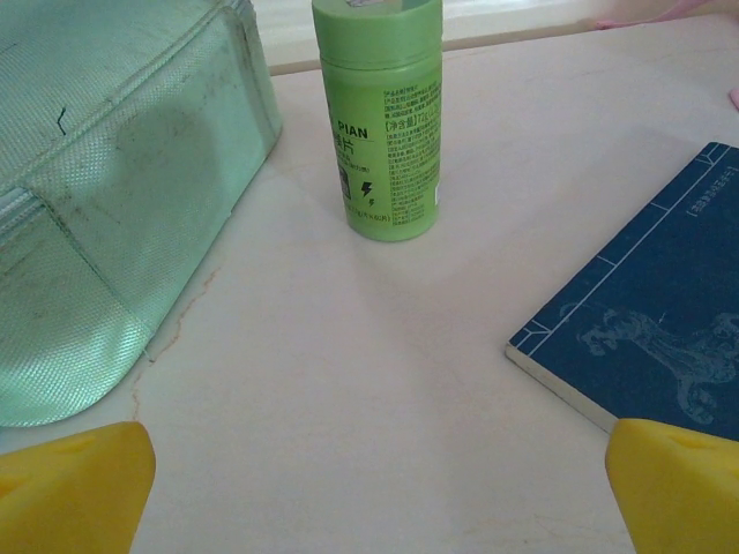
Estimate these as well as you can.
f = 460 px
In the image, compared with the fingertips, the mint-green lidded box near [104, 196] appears higher.
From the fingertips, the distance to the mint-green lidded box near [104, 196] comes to 141 mm.
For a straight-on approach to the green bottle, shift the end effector 4 mm right and 44 mm up.
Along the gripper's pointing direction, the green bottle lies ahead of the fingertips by 124 mm.
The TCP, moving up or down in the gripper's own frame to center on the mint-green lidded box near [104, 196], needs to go 23 mm up.
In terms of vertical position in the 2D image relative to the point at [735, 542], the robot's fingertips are further up.
